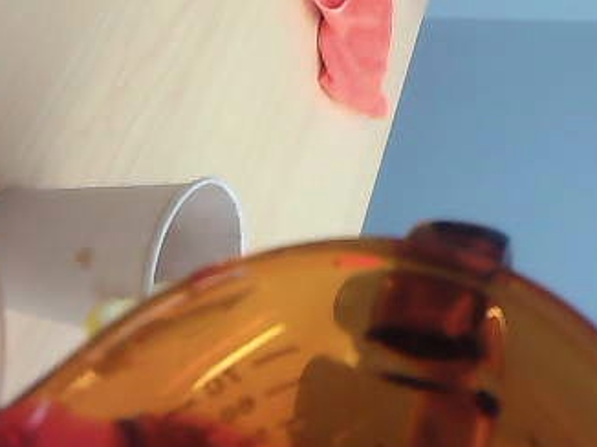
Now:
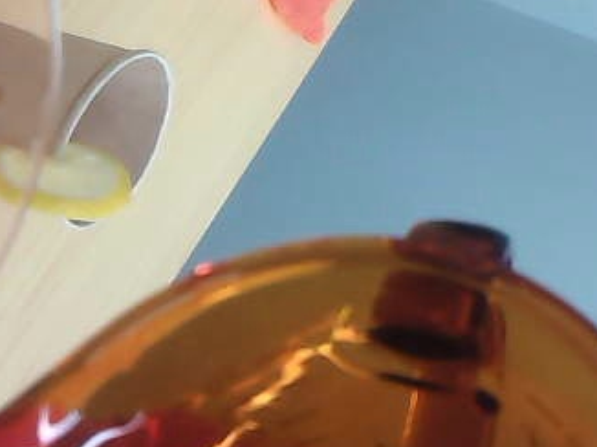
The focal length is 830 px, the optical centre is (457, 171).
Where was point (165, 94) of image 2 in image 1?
[235, 212]
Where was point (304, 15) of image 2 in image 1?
[363, 95]
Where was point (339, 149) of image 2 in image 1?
[449, 206]
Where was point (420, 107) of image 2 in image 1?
[513, 142]
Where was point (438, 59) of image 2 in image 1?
[517, 92]
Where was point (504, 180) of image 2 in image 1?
out of view
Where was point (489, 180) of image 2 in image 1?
out of view
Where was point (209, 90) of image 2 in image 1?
[295, 191]
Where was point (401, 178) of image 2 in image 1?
[516, 216]
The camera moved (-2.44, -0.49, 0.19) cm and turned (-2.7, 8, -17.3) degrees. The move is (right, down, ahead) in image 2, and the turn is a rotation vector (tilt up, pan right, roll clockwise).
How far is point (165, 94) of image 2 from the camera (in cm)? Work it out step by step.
In image 1: (235, 212)
Lens distortion: small
Corrected for the turn = (235, 212) rotated by (2.7, -8, 17.3) degrees = (110, 85)
Shift in x = 110 − 165 = -55 px
Pixels from centre = 110 − 457 = -347 px
Depth = (focal length × move right − pixels from centre × move ahead) ÷ shift = (830 × (-2.44) − (-347) × 0.19) ÷ (-55) = (-2025.2 − (-65.93)) ÷ (-55) = -1959.27 ÷ (-55) = 35.6 cm
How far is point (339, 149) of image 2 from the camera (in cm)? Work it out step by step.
In image 1: (449, 206)
Lens distortion: small
Corrected for the turn = (449, 206) rotated by (2.7, -8, 17.3) degrees = (330, 146)
Shift in x = 330 − 339 = -9 px, too small to triangulate
Estimated depth ≈ 210.3 cm
